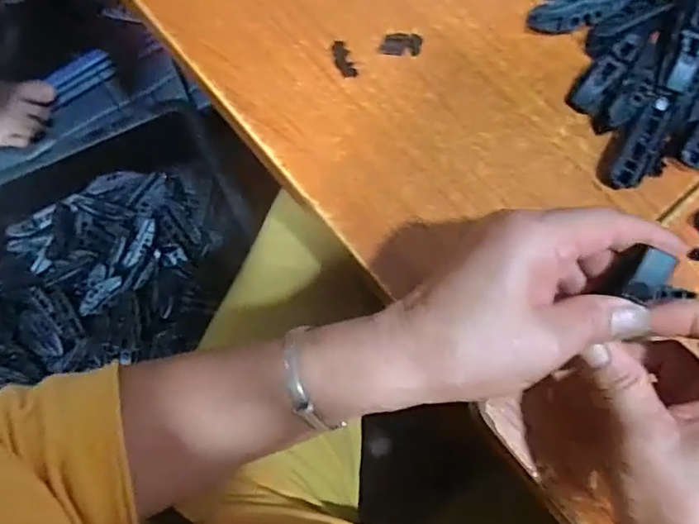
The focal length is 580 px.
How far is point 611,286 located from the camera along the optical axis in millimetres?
282

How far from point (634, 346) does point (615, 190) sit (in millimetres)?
121

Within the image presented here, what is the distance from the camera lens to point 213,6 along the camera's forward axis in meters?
0.43

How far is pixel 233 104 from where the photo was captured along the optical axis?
1.317 ft

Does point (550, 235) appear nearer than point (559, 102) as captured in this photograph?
Yes

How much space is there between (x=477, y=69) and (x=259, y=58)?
0.15 metres

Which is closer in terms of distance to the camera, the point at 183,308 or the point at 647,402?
the point at 647,402

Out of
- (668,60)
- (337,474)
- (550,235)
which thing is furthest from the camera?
(337,474)

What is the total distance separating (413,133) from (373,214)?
0.214 feet

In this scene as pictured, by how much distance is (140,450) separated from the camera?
0.27 metres

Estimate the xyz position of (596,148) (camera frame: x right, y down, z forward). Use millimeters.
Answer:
(170, -78, 401)

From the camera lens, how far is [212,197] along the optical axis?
0.79m

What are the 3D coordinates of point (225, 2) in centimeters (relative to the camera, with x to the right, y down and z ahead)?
(-9.1, -19.0, 42.8)

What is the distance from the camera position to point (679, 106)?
1.305 ft

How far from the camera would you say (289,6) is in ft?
1.41

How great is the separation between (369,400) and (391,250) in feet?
0.46

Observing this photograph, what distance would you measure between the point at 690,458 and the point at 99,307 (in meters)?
0.66

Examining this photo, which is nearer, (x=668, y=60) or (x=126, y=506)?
(x=126, y=506)

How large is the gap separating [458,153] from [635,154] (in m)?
0.12

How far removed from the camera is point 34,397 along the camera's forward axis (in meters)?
0.27

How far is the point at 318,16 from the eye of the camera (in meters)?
0.43

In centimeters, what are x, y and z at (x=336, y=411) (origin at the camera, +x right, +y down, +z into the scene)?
(-0.6, 6.5, 25.4)

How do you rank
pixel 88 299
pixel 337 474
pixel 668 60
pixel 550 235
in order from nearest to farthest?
pixel 550 235, pixel 668 60, pixel 337 474, pixel 88 299
